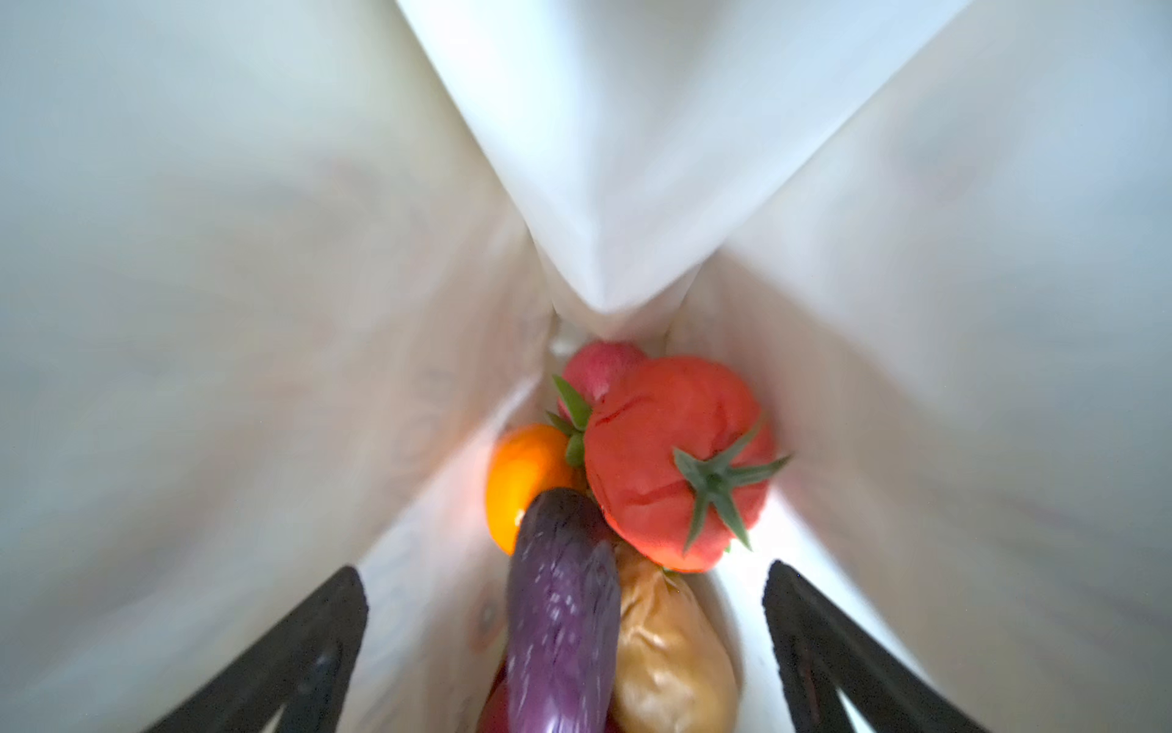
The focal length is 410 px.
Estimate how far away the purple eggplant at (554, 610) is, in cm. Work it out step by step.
Actual span ≈ 3.9 cm
Edge pixels: (508, 610), (619, 611)
Span in the image = √((619 - 508)² + (611 - 610)²) = 111 px
Distance from the camera = focal length × actual span / span in the image = 410 × 3.9 / 111 = 14.4 cm
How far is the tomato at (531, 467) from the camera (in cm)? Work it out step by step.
Actual span ≈ 5.0 cm
Edge pixels: (487, 518), (561, 434)
Span in the image = √((561 - 487)² + (518 - 434)²) = 112 px
Distance from the camera = focal length × actual span / span in the image = 410 × 5.0 / 112 = 18.3 cm
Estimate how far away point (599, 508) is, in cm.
16.6
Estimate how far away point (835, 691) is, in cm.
7.8
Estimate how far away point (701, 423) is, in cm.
14.3
